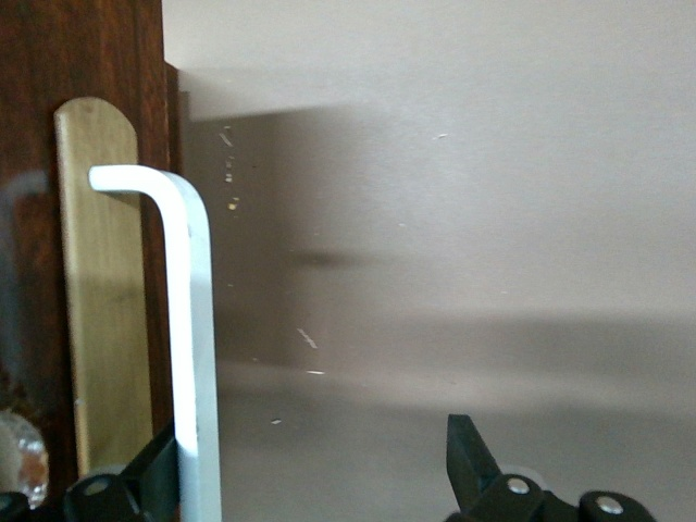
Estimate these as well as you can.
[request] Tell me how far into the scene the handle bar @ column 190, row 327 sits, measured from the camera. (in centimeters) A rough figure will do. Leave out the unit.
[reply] 13
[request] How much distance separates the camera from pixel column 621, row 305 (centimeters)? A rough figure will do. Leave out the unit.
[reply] 23
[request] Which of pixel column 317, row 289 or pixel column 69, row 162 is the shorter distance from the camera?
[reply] pixel column 69, row 162
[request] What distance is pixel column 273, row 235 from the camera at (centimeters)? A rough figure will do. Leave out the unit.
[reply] 28
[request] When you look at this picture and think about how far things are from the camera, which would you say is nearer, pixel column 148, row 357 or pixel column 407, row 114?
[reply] pixel column 148, row 357
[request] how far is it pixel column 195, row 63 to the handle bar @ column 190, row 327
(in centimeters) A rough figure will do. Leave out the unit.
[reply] 23
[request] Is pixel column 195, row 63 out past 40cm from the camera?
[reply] no
